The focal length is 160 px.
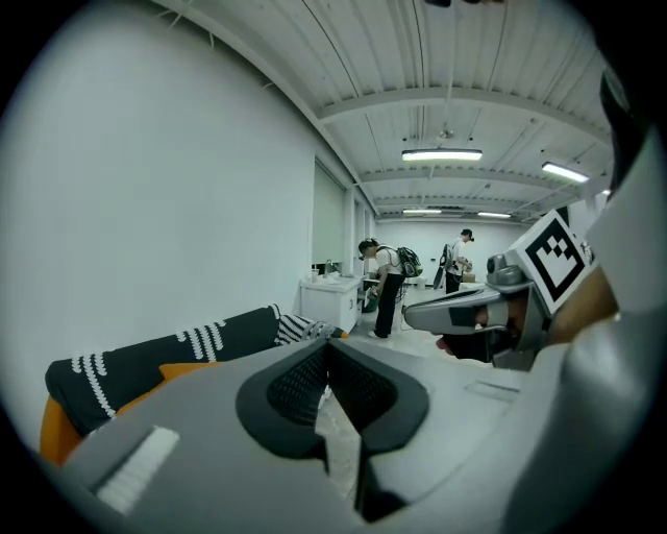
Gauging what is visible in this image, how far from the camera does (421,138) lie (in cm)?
171.2

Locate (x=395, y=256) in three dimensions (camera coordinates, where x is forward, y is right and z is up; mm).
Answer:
(1872, 778, 142)

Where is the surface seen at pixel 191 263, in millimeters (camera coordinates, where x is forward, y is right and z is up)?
(708, -791, 23)

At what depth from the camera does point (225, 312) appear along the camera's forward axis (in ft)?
2.951

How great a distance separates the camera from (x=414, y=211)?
4016mm

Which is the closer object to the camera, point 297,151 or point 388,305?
point 297,151

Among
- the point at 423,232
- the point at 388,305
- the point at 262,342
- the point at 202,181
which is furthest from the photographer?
the point at 423,232

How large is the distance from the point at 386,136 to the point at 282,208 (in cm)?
187.6

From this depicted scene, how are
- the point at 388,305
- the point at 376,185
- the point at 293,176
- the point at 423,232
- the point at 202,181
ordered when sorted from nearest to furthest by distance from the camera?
the point at 202,181 < the point at 293,176 < the point at 388,305 < the point at 376,185 < the point at 423,232

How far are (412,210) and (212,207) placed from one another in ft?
15.075

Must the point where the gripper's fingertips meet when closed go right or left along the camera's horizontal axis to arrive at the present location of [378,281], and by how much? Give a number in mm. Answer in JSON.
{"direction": "right", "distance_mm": 622}

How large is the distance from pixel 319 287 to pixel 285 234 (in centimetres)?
60.1

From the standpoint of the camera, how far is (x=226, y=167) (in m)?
0.833

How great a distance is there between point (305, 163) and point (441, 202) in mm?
3875

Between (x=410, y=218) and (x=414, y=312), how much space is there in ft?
16.366

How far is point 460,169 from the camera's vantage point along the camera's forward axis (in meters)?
2.201

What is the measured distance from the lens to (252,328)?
1.001 meters

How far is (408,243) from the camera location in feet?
14.743

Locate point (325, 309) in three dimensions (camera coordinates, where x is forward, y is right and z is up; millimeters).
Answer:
(1530, -70, -414)

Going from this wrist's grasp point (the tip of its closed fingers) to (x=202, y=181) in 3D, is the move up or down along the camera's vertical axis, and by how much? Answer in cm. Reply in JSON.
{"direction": "up", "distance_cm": 56.4}

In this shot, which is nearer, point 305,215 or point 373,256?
point 305,215

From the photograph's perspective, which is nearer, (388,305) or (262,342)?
(262,342)

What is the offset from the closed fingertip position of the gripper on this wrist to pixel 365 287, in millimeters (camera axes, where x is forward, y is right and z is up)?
(2194, 476, -242)

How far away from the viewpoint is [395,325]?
90.87 inches

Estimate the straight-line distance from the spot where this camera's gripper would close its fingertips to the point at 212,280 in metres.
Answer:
1.032

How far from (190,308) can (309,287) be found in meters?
1.038

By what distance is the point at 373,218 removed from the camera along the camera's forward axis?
4.531m
